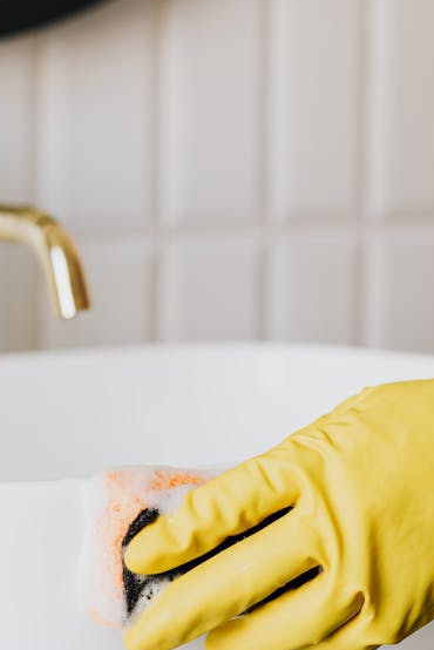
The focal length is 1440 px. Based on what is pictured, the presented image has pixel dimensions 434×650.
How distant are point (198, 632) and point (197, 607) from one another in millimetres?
11

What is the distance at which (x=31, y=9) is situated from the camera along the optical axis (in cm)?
98

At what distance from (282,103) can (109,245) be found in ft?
0.63

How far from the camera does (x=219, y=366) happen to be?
0.92m

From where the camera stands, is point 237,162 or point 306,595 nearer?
point 306,595

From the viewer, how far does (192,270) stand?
1.11m

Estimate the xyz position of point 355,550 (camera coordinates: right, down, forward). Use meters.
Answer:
(0.05, 0.07, 0.47)

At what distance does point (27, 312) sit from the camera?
3.37 feet

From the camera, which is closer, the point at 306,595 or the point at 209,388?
the point at 306,595

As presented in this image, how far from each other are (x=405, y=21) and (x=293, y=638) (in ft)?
2.71

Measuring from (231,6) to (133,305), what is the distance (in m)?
0.24

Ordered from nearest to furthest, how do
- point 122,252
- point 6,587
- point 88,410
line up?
point 6,587 < point 88,410 < point 122,252

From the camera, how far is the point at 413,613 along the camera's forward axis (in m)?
0.49

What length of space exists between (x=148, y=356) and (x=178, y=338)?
195mm

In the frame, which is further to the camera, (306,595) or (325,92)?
(325,92)

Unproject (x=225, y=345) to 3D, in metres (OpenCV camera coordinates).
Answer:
(0.01, 0.01, 0.92)

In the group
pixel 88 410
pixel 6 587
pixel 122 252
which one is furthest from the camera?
pixel 122 252

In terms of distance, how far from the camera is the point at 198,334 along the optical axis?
112 cm

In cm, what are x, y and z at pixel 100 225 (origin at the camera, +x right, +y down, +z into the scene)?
(-9, -7, 106)

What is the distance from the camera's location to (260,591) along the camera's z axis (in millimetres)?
467

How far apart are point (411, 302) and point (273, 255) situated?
0.49 feet

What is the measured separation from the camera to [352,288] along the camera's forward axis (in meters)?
1.19

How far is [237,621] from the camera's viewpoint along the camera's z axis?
49 centimetres
